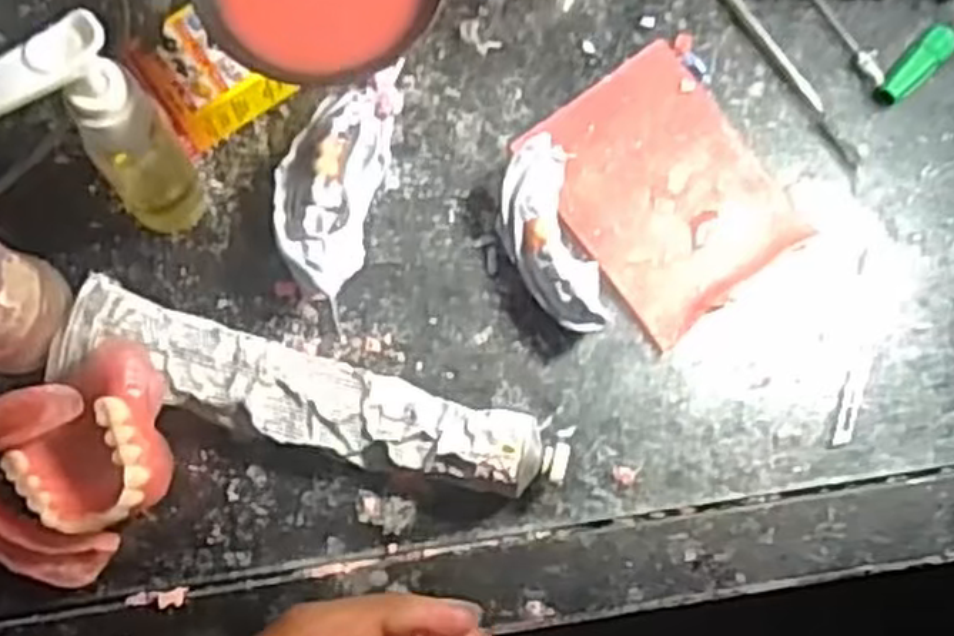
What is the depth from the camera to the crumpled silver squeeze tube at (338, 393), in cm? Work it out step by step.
Edges: (64, 324), (565, 466)
Actual span parallel to the image plane: about 18.8 cm
Apparent span = sqrt((565 - 64)^2 + (466 - 324)^2) = 521 px
Focal length: about 1000 px
Distance from the camera = focal length * actual span / apparent span = 1000 * 18.8 / 521 = 36.1 cm
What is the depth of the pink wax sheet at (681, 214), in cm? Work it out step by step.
Edges: (587, 89), (735, 289)
Actual span parallel to the image plane: about 9.7 cm
Apparent span = sqrt((735 - 587)^2 + (289 - 89)^2) = 249 px
Distance from the camera = focal length * actual span / apparent span = 1000 * 9.7 / 249 = 39.0 cm
